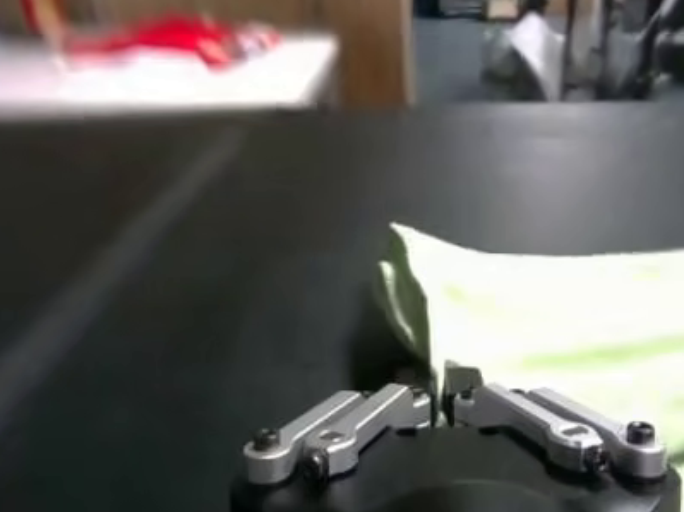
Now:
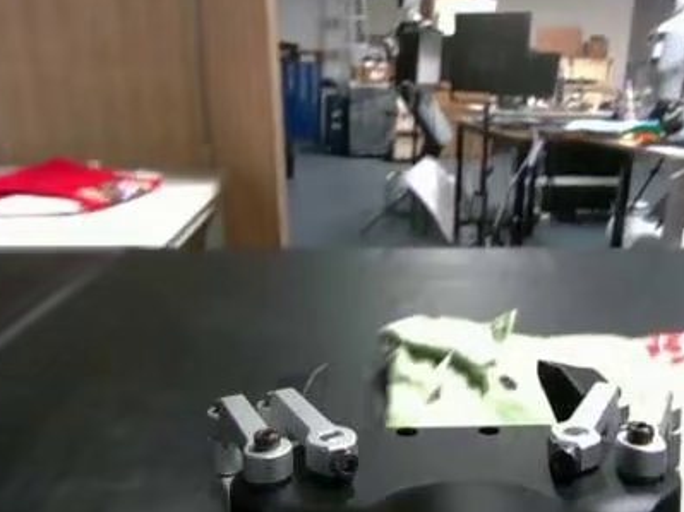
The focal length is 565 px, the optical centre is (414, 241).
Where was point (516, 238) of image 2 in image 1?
[640, 101]
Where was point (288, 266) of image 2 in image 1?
[452, 119]
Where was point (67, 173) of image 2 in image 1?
[184, 25]
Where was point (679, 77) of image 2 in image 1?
out of view
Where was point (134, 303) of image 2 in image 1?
[293, 161]
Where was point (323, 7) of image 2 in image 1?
out of view
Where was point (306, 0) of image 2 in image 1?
out of view
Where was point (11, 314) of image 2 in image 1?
[166, 171]
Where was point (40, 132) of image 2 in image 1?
out of view
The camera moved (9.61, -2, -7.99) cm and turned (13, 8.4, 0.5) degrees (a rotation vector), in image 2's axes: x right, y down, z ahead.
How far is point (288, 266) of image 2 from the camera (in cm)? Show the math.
Match in image 1: (452, 119)
Lens distortion: small
Corrected for the turn = (452, 119) rotated by (-13, -8.4, -0.5) degrees = (368, 249)
Shift in x = 368 - 288 = 80 px
Pixels from centre = 368 - 414 = -46 px
Depth = (focal length · move right - pixels from centre · move ahead) / shift = (565 · 9.61 - (-46) · (-7.99)) / 80 = (5429.65 - 367.54) / 80 = 5062.11 / 80 = 63.3 cm
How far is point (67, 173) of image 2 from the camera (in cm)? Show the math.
Match in image 1: (184, 25)
Lens distortion: small
Corrected for the turn = (184, 25) rotated by (-13, -8.4, -0.5) degrees = (97, 155)
Shift in x = 97 - 67 = 30 px
Pixels from centre = 97 - 414 = -317 px
Depth = (focal length · move right - pixels from centre · move ahead) / shift = (565 · 9.61 - (-317) · (-7.99)) / 30 = (5429.65 - 2532.83) / 30 = 2896.82 / 30 = 96.6 cm
